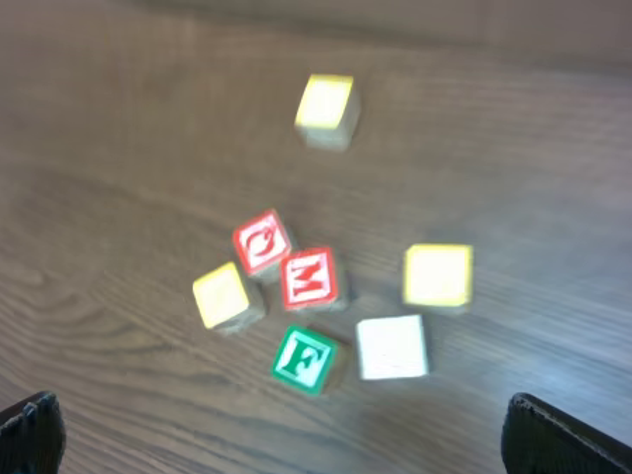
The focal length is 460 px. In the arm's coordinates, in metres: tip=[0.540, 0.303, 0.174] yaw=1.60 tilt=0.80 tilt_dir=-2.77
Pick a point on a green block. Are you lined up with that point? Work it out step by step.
Green block: at (307, 352)
Going straight down, the gripper lands at: (381, 407)
Gap right in the image ≈ -0.033 m
Gap up in the image ≈ 0.027 m
Image right, in the arm's axes = (cos(yaw), sin(yaw)) = (cos(1.60), sin(1.60)) = (-0.029, 1.000)
Image up, in the arm's axes = (-sin(yaw), cos(yaw)) = (-1.000, -0.029)
Move = gap right × image right + gap up × image up = -0.033 × (-0.029, 1.000) + 0.027 × (-1.000, -0.029) = (-0.026, -0.034) m
New position = tip + move = (0.540, 0.303) + (-0.026, -0.034) = (0.514, 0.269) m
Length of the move = √((-0.026)² + (-0.034)²) = 0.043 m
Lined up (within 0.02 m)? 0.043 ≥ 0.02, so no
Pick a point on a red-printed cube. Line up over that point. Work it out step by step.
Red-printed cube: at (263, 241)
Going straight down, the gripper lands at: (381, 407)
Gap right in the image ≈ -0.060 m
Gap up in the image ≈ 0.093 m
Image right, in the arm's axes = (cos(yaw), sin(yaw)) = (cos(1.60), sin(1.60)) = (-0.029, 1.000)
Image up, in the arm's axes = (-sin(yaw), cos(yaw)) = (-1.000, -0.029)
Move = gap right × image right + gap up × image up = -0.060 × (-0.029, 1.000) + 0.093 × (-1.000, -0.029) = (-0.091, -0.063) m
New position = tip + move = (0.540, 0.303) + (-0.091, -0.063) = (0.449, 0.240) m
Length of the move = √((-0.091)² + (-0.063)²) = 0.111 m
Lined up before the move (within 0.02 m)? 0.111 ≥ 0.02, so no
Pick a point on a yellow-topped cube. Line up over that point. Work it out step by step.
Yellow-topped cube: at (439, 262)
Going straight down, the gripper lands at: (381, 407)
Gap right in the image ≈ 0.037 m
Gap up in the image ≈ 0.071 m
Image right, in the arm's axes = (cos(yaw), sin(yaw)) = (cos(1.60), sin(1.60)) = (-0.029, 1.000)
Image up, in the arm's axes = (-sin(yaw), cos(yaw)) = (-1.000, -0.029)
Move = gap right × image right + gap up × image up = 0.037 × (-0.029, 1.000) + 0.071 × (-1.000, -0.029) = (-0.072, 0.035) m
New position = tip + move = (0.540, 0.303) + (-0.072, 0.035) = (0.468, 0.338) m
Length of the move = √((-0.072)² + 0.035²) = 0.080 m
Lined up before the move (within 0.02 m)? 0.080 ≥ 0.02, so no
